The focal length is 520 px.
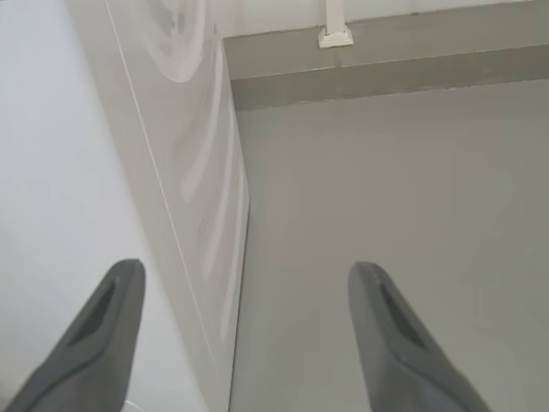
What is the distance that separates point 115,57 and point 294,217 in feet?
1.792

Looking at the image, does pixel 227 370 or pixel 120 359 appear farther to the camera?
pixel 227 370

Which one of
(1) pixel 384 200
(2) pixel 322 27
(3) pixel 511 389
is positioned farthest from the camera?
(2) pixel 322 27

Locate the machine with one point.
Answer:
(63, 131)

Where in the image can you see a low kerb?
[505,36]

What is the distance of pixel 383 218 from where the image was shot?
79.0 centimetres

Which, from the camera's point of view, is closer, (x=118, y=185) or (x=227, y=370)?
(x=118, y=185)

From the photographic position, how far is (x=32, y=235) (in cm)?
32.8

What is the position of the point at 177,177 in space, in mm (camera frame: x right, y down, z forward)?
(-80, -23, 414)

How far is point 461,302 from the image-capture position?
642 millimetres

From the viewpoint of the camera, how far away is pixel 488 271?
678 millimetres

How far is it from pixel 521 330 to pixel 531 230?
0.184 m

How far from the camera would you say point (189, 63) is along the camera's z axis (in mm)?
493

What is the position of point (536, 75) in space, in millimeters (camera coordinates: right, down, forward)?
(510, -255, 1063)

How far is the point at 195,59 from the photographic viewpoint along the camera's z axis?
524mm

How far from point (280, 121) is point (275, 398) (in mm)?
662

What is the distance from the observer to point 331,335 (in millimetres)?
624

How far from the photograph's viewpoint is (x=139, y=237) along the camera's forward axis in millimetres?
329

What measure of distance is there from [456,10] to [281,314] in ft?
3.009
